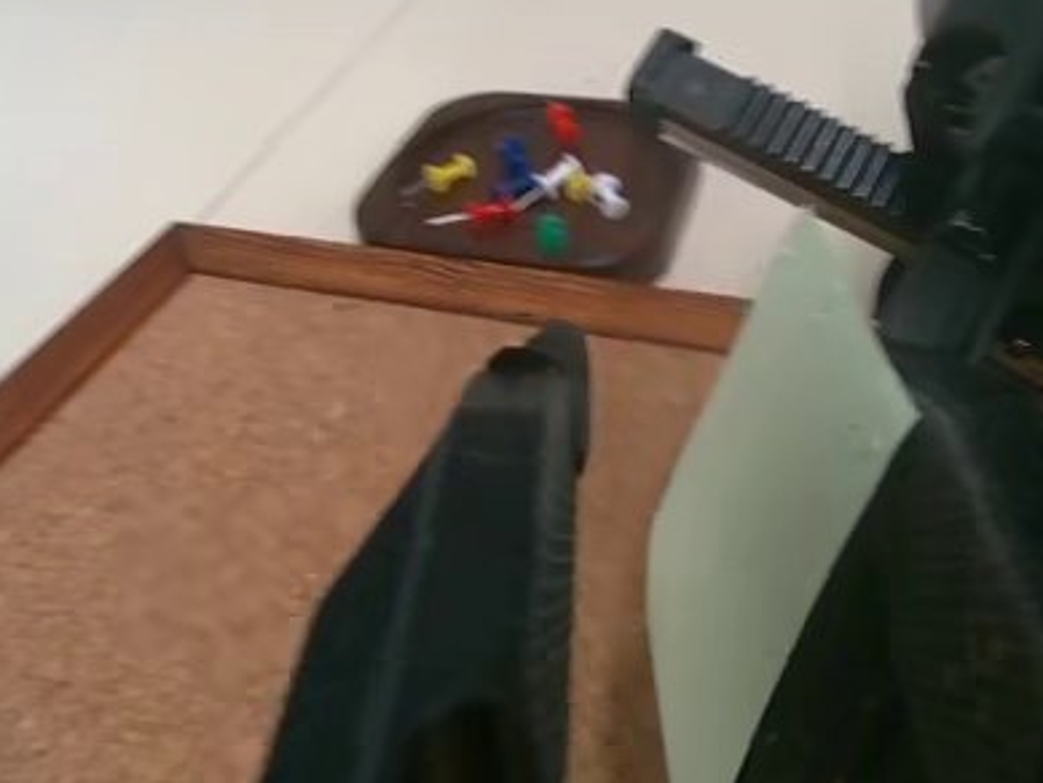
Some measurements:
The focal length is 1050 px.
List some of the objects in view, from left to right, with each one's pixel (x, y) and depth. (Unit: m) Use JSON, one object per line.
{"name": "push pin", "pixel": [438, 178], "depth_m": 0.303}
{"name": "push pin", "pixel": [516, 167], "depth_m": 0.306}
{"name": "push pin", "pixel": [548, 229], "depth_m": 0.279}
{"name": "push pin", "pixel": [553, 181], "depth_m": 0.298}
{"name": "push pin", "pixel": [561, 119], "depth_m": 0.325}
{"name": "push pin", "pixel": [607, 197], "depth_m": 0.289}
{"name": "brown tray", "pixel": [658, 175], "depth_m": 0.301}

